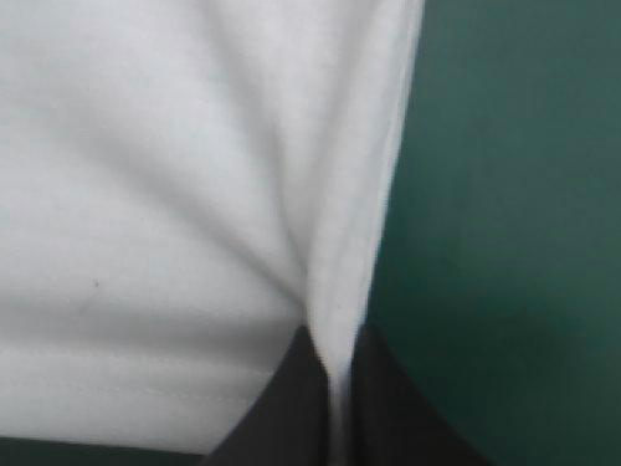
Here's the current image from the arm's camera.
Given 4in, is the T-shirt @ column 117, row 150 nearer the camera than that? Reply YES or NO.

NO.

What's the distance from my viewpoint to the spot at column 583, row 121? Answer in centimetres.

About 13.8cm from the camera.

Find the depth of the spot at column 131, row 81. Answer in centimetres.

The depth is 13.8cm.

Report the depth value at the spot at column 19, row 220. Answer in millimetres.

It's roughly 143mm from the lens.

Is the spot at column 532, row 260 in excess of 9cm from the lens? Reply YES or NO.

YES.

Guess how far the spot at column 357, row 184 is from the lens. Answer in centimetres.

I'd estimate 13.4cm.

